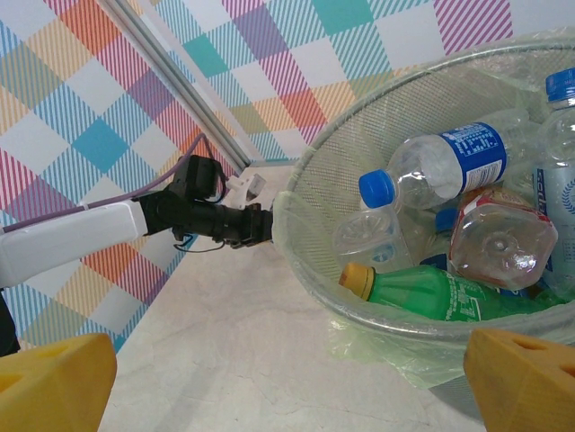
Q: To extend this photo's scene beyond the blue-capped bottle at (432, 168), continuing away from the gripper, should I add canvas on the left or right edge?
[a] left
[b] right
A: [b] right
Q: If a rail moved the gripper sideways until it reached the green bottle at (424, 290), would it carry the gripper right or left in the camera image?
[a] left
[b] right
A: [b] right
